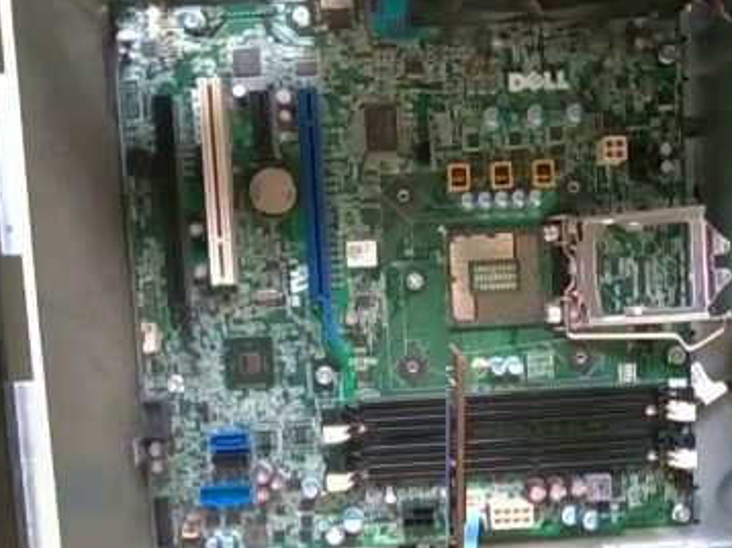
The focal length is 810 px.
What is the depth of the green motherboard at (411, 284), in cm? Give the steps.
True span ≈ 22.5 cm
Edges: (399, 33), (425, 542)
Apparent span = sqrt((425 - 399)^2 + (542 - 33)^2) = 510 px
Distance from the camera = focal length * true span / apparent span = 810 * 22.5 / 510 = 35.7 cm
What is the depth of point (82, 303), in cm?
30.3
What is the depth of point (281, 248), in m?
0.354
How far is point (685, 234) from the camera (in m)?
0.348
